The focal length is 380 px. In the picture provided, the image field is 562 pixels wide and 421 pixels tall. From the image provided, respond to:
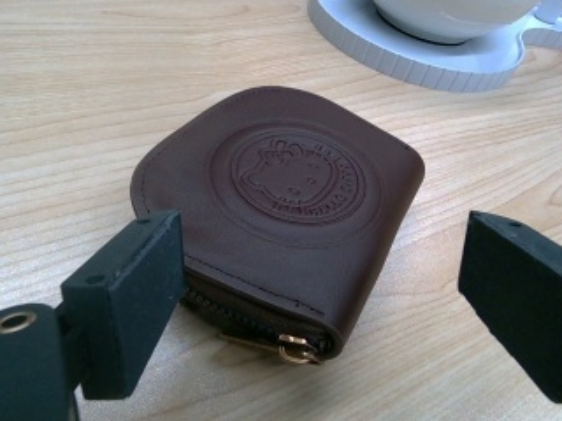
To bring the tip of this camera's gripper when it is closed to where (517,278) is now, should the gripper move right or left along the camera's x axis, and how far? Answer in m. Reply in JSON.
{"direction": "right", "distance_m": 0.036}

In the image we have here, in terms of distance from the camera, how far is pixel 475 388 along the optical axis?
0.425ft

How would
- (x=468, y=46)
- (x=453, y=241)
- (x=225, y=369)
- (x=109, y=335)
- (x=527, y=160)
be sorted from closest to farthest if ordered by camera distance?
(x=109, y=335), (x=225, y=369), (x=453, y=241), (x=527, y=160), (x=468, y=46)

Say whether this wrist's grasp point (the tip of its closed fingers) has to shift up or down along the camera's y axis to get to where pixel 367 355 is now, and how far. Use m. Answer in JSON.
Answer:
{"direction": "down", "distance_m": 0.042}

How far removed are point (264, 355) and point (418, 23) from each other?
23.2 centimetres

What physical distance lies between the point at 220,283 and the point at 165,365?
0.114 feet

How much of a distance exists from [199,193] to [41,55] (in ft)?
0.478

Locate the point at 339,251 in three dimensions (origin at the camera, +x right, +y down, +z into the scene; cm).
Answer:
(1.8, 1.3, 11.9)

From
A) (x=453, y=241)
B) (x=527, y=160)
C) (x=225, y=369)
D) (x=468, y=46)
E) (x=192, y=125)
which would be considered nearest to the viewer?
(x=225, y=369)

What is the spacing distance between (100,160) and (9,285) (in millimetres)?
61

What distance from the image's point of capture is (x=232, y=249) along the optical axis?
0.370 ft

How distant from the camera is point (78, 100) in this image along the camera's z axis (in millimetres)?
183

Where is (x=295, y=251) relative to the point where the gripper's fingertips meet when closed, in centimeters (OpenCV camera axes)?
(-0.7, 0.5, 0.3)

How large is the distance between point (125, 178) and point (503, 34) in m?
0.307

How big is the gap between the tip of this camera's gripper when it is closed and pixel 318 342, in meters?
0.030

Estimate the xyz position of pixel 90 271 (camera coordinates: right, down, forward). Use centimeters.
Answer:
(-3.4, 1.1, 6.8)

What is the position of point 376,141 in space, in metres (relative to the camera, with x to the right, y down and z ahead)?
(0.040, -0.029, 0.159)

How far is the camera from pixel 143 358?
0.076 metres

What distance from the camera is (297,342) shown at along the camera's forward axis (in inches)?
4.14

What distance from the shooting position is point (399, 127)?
0.217m

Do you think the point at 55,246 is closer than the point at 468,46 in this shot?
Yes

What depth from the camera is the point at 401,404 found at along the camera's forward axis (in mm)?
122

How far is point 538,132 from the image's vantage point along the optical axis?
0.242 metres

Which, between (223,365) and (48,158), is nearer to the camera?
(223,365)

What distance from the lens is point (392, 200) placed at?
0.140 metres

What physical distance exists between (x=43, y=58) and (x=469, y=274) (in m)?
0.221

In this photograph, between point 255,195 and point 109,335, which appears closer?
point 109,335
